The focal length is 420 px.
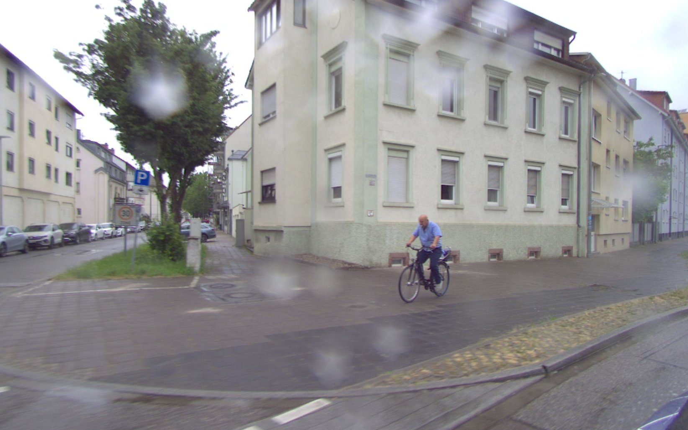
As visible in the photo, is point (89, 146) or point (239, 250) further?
point (89, 146)

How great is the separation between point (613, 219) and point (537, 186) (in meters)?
8.93

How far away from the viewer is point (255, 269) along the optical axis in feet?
41.2

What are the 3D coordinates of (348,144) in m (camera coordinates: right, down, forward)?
(0.13, -2.43, 14.98)

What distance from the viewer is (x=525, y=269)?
1423cm

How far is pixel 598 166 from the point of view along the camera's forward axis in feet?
77.7

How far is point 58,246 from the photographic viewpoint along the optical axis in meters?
25.1

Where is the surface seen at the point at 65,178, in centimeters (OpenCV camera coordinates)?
(-2745, -348, 3932)

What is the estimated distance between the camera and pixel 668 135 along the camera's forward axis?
152 ft

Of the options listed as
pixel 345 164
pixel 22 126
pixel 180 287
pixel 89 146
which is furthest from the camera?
pixel 89 146

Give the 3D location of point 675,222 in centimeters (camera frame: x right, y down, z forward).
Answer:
(3851, 83, 5126)

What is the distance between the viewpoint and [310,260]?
14.7 m

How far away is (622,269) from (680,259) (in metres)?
8.04

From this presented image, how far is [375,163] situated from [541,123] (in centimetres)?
984

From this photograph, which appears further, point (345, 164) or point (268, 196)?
point (268, 196)

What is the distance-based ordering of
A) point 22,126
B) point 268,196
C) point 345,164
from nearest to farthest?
1. point 345,164
2. point 268,196
3. point 22,126

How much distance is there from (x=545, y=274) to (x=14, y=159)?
34.2 meters

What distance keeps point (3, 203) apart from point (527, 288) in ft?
107

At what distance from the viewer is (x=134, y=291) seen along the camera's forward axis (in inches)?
332

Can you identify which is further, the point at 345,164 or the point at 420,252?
the point at 345,164

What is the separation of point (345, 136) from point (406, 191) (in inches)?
115

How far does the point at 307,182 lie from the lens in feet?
55.7

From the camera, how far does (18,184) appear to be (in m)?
29.1
